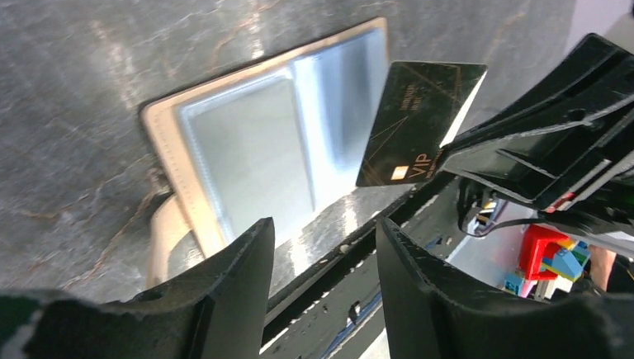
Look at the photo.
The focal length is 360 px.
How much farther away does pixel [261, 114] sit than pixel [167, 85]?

0.027 m

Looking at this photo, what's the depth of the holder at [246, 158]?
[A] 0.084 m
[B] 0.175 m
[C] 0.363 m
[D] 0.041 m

[B]

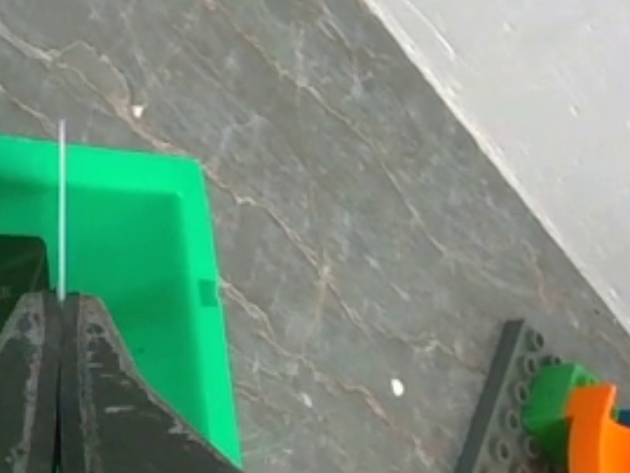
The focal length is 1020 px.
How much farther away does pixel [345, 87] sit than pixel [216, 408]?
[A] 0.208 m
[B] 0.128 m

[A]

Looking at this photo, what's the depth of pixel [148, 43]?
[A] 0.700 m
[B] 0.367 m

[B]

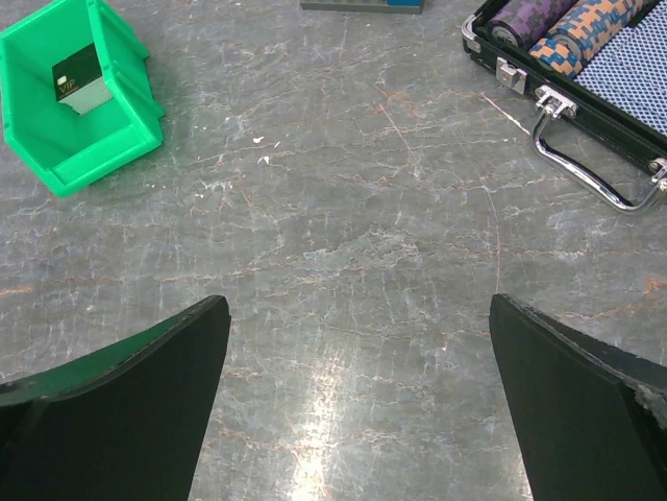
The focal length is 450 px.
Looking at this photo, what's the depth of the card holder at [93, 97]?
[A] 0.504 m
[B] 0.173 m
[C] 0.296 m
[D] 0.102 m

[A]

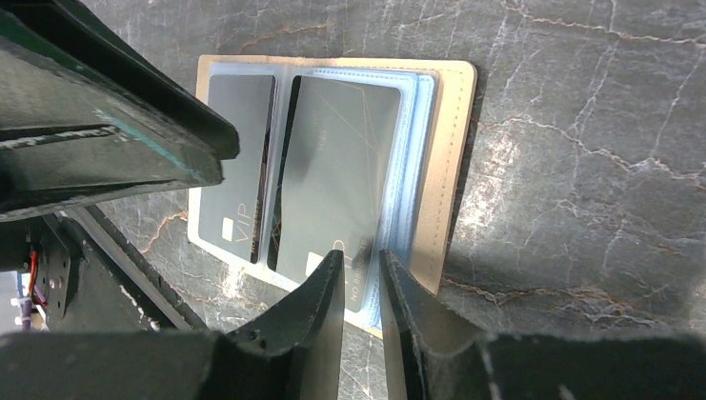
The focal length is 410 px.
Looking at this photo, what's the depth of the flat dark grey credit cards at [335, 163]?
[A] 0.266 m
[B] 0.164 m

[B]

